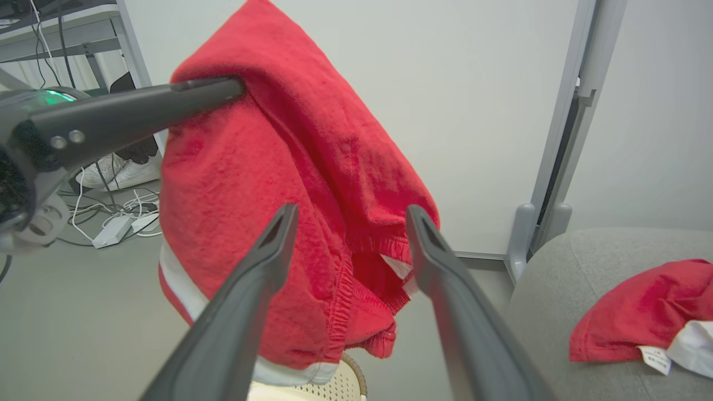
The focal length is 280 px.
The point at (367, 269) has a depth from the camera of 18.5 centimeters.
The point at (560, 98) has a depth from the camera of 52.9 centimeters.
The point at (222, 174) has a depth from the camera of 12.3 centimeters.
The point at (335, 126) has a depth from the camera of 13.3 centimeters.
